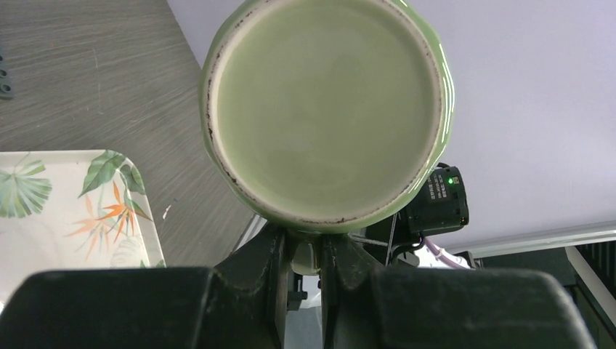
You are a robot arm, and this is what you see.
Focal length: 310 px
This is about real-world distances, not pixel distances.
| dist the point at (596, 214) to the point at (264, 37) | 34.7 inches. |
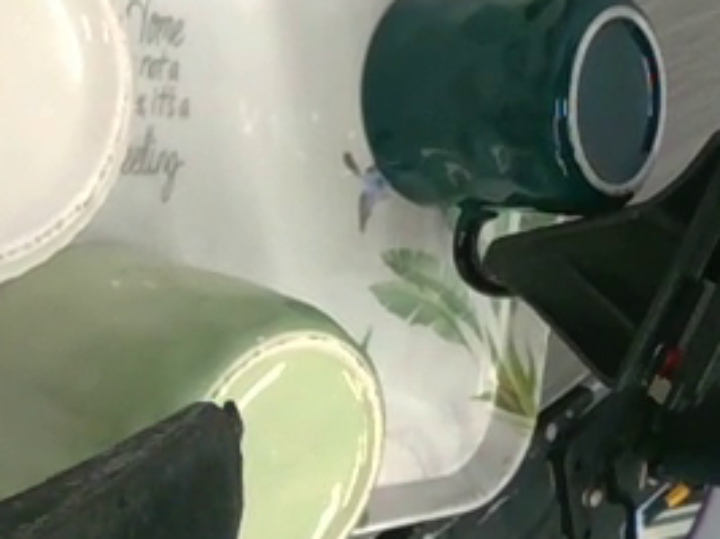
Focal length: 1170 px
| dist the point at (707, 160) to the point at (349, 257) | 5.7 inches. |
